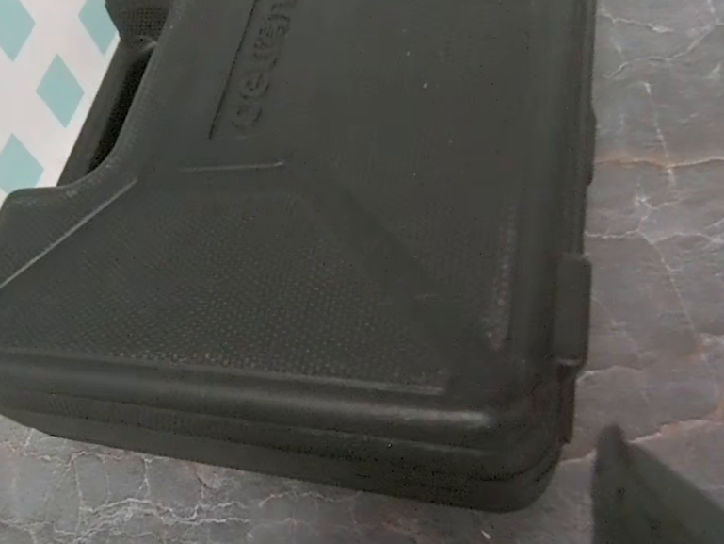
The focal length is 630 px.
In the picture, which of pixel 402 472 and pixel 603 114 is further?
pixel 603 114

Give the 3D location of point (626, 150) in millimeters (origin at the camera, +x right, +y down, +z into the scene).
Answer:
(112, -48, 307)

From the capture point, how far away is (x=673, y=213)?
293 millimetres

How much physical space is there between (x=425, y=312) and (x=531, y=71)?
7.6cm

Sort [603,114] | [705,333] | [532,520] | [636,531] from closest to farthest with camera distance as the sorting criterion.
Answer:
[636,531]
[532,520]
[705,333]
[603,114]

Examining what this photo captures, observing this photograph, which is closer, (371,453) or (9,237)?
(371,453)

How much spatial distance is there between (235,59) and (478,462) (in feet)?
0.521

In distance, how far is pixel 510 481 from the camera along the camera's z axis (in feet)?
0.516

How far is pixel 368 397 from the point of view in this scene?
156mm

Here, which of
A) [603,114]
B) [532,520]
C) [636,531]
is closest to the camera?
[636,531]

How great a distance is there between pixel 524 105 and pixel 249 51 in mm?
101

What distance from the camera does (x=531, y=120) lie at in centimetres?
18.8

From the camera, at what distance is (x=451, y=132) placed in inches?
7.53

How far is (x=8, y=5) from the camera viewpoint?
1.145ft

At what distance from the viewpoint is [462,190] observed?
0.181m

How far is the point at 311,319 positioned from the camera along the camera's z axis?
170mm

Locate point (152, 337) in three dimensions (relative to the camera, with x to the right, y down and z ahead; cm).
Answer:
(-6.3, 1.8, 18.1)

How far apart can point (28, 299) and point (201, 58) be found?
10.6cm

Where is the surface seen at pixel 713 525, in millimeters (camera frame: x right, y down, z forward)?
(42, 29, 82)

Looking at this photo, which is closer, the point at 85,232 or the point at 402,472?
the point at 402,472

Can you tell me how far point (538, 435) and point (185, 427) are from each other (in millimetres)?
93

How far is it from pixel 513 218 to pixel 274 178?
72mm

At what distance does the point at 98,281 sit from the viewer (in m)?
0.198
